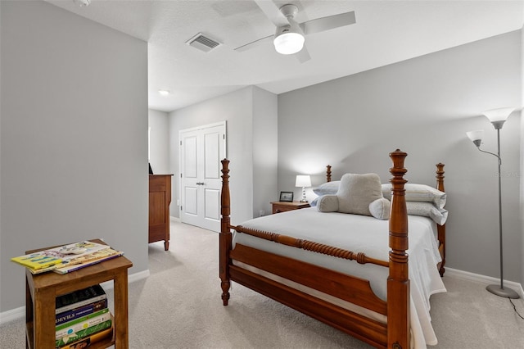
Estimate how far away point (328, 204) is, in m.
2.61
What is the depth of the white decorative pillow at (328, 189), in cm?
309.0
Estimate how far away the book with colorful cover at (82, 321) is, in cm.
113.0
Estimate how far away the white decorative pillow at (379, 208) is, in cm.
227.7
